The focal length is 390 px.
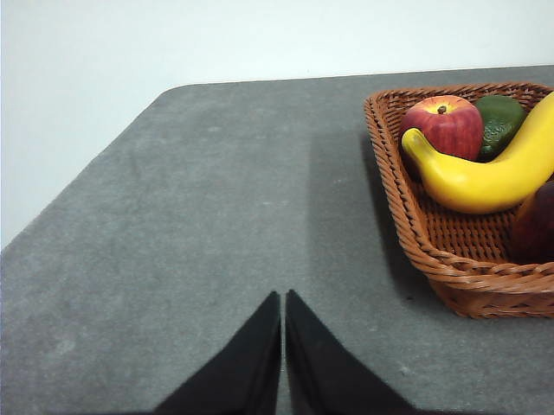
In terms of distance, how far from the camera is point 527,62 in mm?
682

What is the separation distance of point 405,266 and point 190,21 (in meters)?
0.57

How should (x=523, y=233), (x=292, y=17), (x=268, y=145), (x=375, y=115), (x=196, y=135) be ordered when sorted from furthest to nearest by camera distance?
(x=292, y=17)
(x=196, y=135)
(x=268, y=145)
(x=375, y=115)
(x=523, y=233)

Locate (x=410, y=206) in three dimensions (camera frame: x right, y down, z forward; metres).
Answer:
(0.080, -0.001, 0.249)

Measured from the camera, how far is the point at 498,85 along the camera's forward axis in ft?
1.34

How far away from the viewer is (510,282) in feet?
0.65

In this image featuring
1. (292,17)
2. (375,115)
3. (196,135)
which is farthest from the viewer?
(292,17)

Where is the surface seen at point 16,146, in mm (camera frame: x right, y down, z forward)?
(-540, -124, 798)

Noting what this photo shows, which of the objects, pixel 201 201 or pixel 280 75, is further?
pixel 280 75

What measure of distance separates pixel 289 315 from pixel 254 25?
65.0cm

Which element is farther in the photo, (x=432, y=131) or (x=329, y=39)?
(x=329, y=39)

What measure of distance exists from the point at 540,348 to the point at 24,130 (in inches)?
35.06

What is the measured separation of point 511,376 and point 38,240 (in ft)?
1.23

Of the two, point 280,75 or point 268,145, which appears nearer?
point 268,145

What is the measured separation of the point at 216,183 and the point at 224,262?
0.416 ft

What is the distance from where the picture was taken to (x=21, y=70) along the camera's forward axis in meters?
0.72

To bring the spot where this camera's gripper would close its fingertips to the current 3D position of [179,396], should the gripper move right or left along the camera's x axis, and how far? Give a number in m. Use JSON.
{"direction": "left", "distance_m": 0.020}

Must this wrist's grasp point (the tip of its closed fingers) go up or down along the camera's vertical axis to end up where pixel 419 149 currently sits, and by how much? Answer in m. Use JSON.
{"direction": "up", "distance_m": 0.073}

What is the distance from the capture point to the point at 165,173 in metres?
0.44

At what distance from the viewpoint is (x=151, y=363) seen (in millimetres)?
240

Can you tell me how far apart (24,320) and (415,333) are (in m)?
0.26

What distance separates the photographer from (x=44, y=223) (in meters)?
0.37

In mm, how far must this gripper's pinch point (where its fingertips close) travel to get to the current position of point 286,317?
12

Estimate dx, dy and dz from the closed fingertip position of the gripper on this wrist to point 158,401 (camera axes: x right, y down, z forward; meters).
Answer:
(-0.070, 0.078, 0.096)

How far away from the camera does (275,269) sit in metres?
0.30

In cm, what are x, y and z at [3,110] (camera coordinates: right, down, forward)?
(-53.8, -18.8, 75.7)

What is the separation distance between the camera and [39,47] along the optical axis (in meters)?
0.70
